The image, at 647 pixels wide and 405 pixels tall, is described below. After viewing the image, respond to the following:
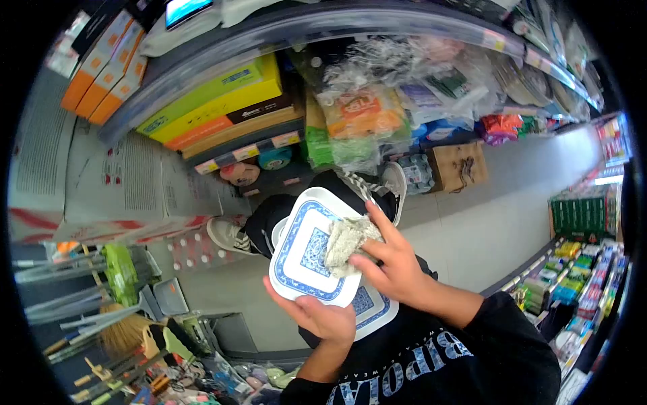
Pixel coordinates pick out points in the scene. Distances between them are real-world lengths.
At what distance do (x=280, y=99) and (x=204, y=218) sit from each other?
0.507m

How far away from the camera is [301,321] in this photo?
0.791 ft

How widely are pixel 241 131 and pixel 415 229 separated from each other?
0.925m

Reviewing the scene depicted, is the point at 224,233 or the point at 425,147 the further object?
the point at 425,147

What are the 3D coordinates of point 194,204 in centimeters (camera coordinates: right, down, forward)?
(-44.2, -1.6, 61.9)

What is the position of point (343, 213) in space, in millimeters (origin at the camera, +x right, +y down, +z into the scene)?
(32, 7, 309)

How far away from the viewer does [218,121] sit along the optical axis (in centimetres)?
39.0

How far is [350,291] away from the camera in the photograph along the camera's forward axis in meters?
0.297

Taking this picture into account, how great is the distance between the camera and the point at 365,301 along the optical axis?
396 millimetres

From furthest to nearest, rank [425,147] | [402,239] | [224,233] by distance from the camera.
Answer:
[425,147] → [224,233] → [402,239]

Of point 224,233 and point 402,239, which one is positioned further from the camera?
point 224,233

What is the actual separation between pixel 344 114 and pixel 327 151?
0.096m

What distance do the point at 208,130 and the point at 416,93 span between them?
51.4cm

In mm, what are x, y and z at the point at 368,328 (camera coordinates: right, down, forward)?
(98, 256, 385)

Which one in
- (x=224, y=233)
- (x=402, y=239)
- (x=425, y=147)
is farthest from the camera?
(x=425, y=147)

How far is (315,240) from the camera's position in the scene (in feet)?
0.928

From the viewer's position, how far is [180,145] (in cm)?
42.6

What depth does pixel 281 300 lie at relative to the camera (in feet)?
0.747

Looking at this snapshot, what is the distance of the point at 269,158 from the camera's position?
779 millimetres

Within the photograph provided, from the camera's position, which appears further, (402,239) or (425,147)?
(425,147)

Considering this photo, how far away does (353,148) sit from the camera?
440 millimetres

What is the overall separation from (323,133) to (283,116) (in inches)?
4.92

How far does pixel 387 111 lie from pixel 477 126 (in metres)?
0.785
